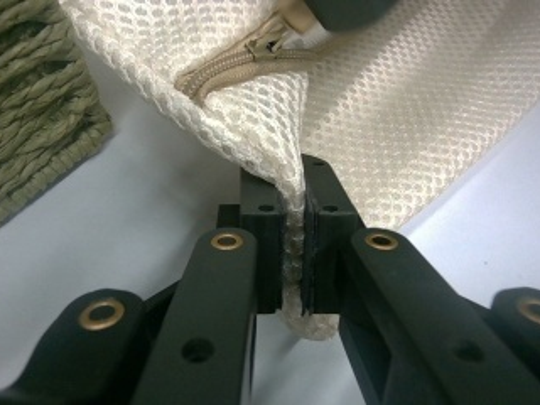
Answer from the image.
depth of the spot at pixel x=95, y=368 Roughly 4.4 centimetres from the viewpoint.
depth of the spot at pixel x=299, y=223 Roughly 7.8 centimetres from the viewpoint.
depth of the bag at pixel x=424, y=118 Roughly 12.4 centimetres from the viewpoint.
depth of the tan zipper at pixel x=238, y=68 Roughly 8.3 centimetres from the viewpoint.
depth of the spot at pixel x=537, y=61 Roughly 14.3 centimetres from the viewpoint.
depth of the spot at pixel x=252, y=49 Roughly 8.4 centimetres from the viewpoint.
